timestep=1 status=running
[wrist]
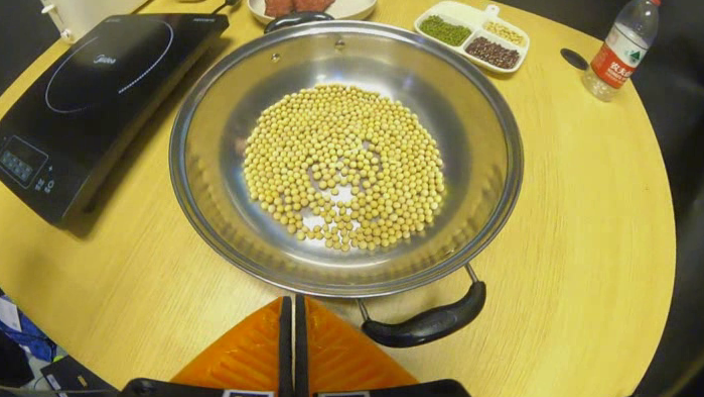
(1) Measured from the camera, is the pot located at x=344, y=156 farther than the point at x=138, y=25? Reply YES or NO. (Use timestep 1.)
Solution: NO
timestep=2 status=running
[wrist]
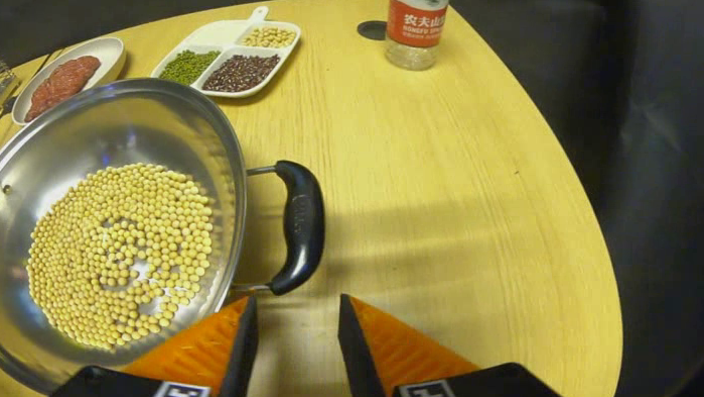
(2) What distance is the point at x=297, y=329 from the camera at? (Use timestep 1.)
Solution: 11.3 cm
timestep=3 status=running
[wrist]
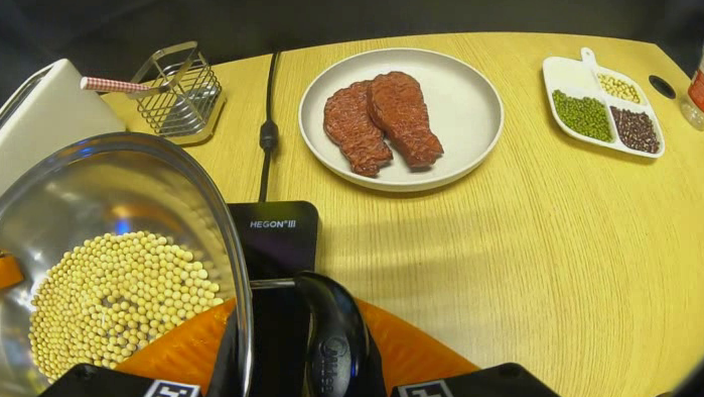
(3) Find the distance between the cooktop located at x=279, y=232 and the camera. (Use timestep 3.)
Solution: 20.9 cm
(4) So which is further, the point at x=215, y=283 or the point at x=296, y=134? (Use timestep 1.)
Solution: the point at x=296, y=134
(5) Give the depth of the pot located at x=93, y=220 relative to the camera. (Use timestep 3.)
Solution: 20.0 cm
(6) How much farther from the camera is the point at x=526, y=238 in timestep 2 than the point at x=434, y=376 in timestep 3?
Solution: 13.5 cm
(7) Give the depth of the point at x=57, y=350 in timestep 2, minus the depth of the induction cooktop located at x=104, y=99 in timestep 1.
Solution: -12.0 cm
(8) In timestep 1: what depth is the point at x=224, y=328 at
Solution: 22.0 cm
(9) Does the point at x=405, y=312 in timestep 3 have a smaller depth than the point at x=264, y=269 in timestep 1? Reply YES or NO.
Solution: NO
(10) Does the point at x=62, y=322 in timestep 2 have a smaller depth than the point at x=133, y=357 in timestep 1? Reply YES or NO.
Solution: YES
